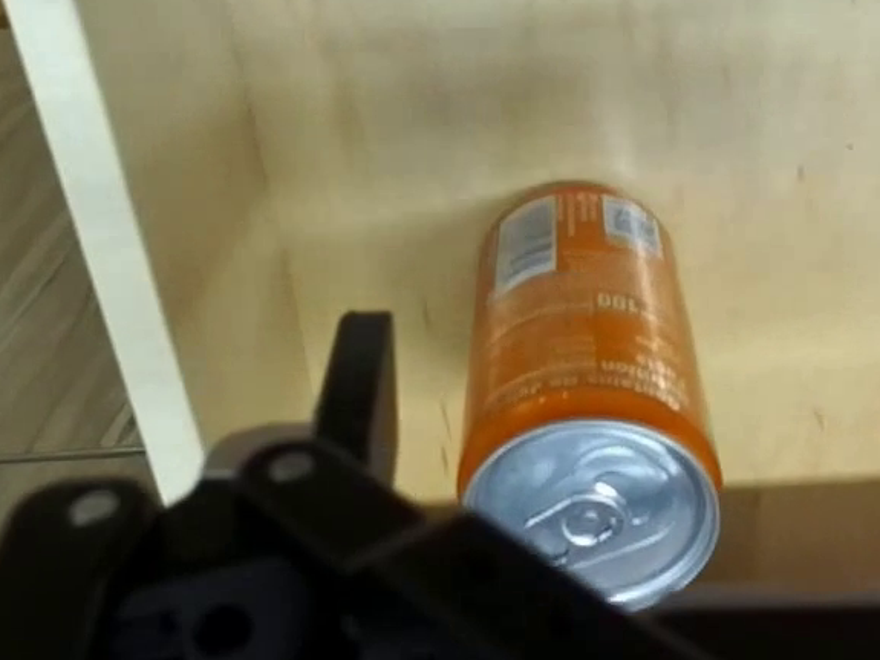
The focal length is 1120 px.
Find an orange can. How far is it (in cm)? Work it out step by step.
Pixel: (588, 470)
Opposite edges: (469, 386), (703, 400)
Span in pixels = √((703 − 469)² + (400 − 386)²) = 234 px
Actual span ≈ 5.0 cm
Distance from the camera = focal length × actual span / span in pixels = 1120 × 5.0 / 234 = 23.9 cm
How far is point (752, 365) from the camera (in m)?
0.335
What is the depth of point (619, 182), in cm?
30.8
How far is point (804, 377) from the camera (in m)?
0.336
